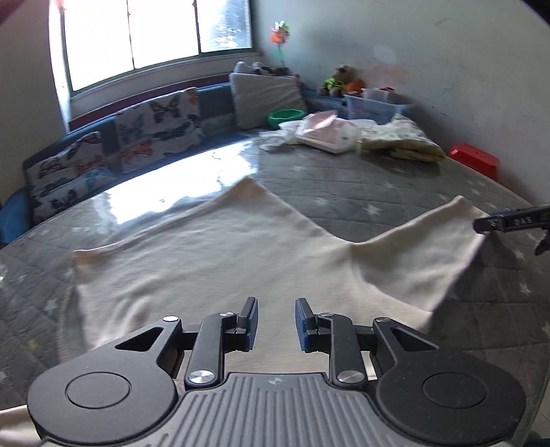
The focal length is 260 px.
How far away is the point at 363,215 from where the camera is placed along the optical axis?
0.315 m

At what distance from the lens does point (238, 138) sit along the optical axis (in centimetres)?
160.9

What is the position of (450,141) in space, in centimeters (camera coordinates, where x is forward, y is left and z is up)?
(127.7, -112.0, 64.5)

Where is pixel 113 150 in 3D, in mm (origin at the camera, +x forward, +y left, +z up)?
(1378, 1084, 608)

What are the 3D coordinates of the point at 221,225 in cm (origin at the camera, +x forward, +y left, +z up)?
(31.6, 6.8, 2.1)

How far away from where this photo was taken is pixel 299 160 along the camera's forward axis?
1.509 feet

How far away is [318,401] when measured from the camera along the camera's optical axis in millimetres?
50

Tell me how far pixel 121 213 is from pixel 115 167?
138.5 centimetres

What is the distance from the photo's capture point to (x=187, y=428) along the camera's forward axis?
0.132 feet

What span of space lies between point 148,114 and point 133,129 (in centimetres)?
14.4

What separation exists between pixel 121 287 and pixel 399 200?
0.379 meters

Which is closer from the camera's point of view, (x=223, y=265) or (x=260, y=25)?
(x=223, y=265)

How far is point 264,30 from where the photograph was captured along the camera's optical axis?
2.053 meters

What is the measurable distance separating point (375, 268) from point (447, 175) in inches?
12.73

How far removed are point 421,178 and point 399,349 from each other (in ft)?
1.367

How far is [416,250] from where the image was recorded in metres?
0.259

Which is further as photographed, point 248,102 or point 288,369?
point 248,102

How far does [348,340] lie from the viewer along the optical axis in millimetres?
80

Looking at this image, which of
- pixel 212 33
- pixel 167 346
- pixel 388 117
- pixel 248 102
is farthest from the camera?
pixel 212 33

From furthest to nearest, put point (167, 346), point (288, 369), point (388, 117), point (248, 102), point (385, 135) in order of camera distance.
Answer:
point (248, 102), point (388, 117), point (385, 135), point (288, 369), point (167, 346)

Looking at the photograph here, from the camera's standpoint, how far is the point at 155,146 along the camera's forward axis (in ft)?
4.769

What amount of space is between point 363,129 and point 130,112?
4.935ft

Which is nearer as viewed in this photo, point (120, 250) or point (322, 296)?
point (322, 296)
